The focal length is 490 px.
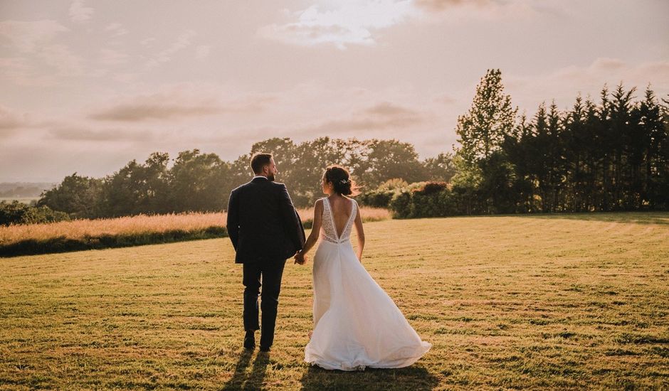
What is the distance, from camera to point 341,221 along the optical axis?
18.0 ft

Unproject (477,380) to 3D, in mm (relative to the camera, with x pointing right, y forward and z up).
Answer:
(1332, 4516, -1722)

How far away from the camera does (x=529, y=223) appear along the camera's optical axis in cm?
2281

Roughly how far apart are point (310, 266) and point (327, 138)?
58.0 metres

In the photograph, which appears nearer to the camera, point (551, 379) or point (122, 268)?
point (551, 379)

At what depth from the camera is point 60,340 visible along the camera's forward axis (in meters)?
6.09

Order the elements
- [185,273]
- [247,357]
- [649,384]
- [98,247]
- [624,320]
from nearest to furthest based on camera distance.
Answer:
[649,384] → [247,357] → [624,320] → [185,273] → [98,247]

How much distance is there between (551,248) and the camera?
545 inches

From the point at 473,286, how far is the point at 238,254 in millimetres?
5215

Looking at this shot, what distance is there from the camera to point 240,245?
546 centimetres

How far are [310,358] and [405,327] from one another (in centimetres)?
103

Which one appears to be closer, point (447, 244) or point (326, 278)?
point (326, 278)

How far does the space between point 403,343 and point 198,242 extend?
16.0 m

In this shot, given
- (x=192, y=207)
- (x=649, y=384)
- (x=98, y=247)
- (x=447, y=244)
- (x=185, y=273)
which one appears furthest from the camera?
(x=192, y=207)

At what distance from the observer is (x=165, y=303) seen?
27.1ft

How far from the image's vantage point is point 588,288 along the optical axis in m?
8.49

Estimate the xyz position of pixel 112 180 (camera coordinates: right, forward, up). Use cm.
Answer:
(-2938, 6444, 203)

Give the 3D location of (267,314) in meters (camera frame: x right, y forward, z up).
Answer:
(-0.76, 5.53, -1.36)

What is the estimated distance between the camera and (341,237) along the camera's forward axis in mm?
5473

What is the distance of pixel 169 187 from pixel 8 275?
53.6 m

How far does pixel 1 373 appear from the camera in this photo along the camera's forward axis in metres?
4.88

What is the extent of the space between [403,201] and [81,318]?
28.4 m
